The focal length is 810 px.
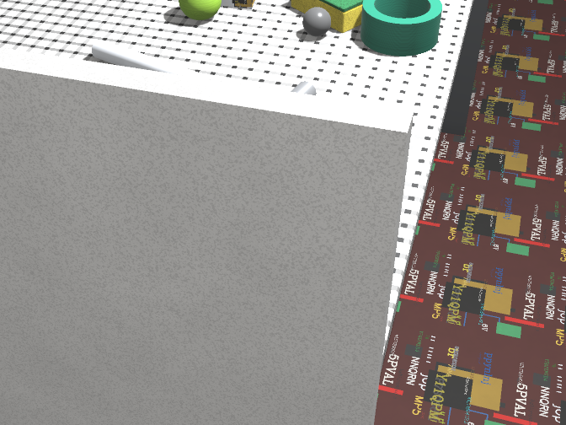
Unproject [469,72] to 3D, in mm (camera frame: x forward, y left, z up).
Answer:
(2153, -491, 369)

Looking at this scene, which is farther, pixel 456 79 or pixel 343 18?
pixel 456 79

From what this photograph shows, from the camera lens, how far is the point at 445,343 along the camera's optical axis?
1730 mm

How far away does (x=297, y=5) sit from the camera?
118.7 centimetres

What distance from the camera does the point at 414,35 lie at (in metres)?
1.076

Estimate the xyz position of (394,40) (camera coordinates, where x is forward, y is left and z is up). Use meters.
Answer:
(1.080, -0.148, 0.229)

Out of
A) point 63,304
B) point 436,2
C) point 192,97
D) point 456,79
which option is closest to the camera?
point 192,97

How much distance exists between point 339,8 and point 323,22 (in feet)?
0.108

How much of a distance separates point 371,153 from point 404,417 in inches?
49.83

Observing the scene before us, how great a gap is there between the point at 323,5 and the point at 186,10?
195mm

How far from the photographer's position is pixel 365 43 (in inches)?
43.88

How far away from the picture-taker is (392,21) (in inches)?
42.05

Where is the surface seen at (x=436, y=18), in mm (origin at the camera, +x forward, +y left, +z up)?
(1080, -203, 257)

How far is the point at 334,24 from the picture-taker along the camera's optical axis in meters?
1.142

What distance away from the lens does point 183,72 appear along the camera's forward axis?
1022 mm

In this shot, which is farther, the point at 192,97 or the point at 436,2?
the point at 436,2

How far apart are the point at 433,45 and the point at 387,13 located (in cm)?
8.9

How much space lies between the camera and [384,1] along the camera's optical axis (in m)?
1.134

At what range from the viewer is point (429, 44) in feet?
3.605

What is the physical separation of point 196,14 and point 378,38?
262 millimetres

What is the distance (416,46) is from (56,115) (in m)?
0.717

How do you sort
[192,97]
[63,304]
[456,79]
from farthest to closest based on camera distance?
[456,79] > [63,304] > [192,97]

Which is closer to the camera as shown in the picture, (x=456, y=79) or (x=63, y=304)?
(x=63, y=304)
